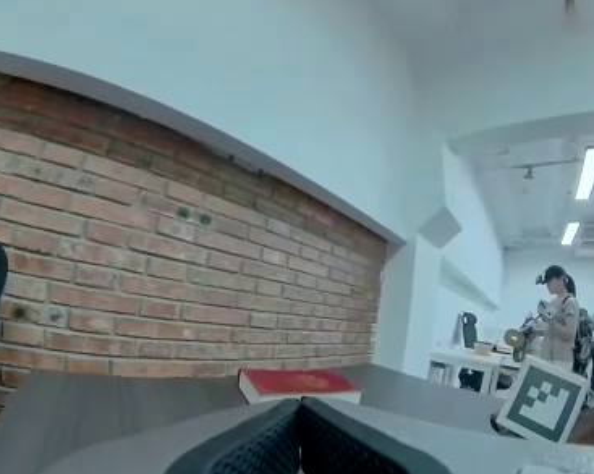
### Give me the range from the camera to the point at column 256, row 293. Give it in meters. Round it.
It's about 0.85 meters away.

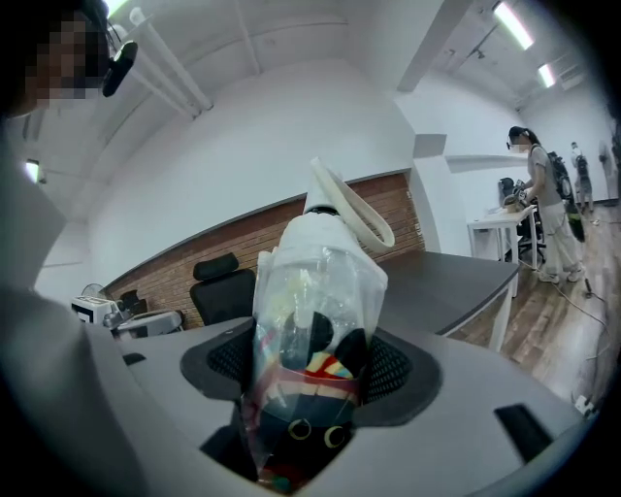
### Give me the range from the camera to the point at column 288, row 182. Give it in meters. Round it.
It's about 1.08 meters away.

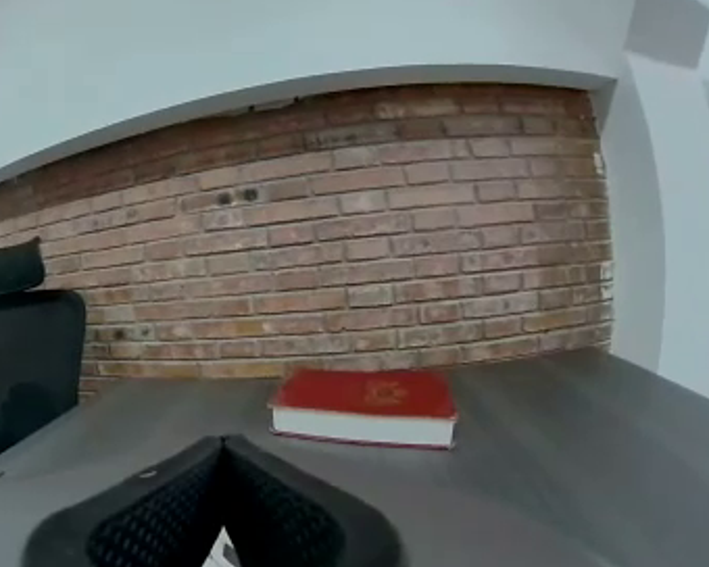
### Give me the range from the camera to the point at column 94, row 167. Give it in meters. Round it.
It's about 0.70 meters away.

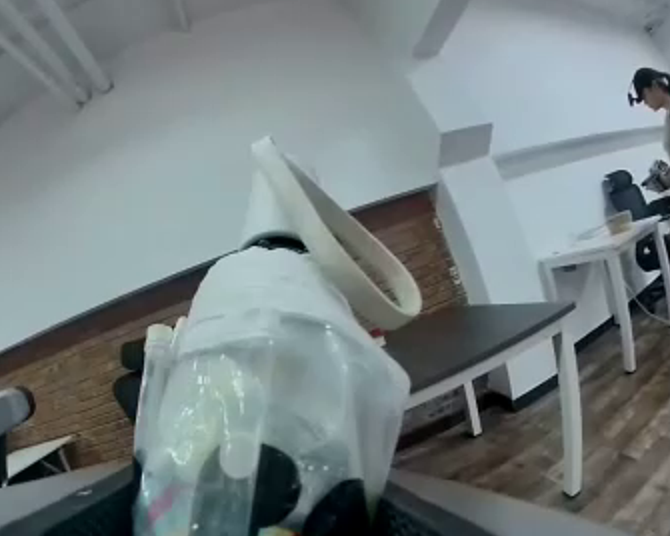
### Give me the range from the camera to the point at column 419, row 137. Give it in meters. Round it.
It's about 1.80 meters away.

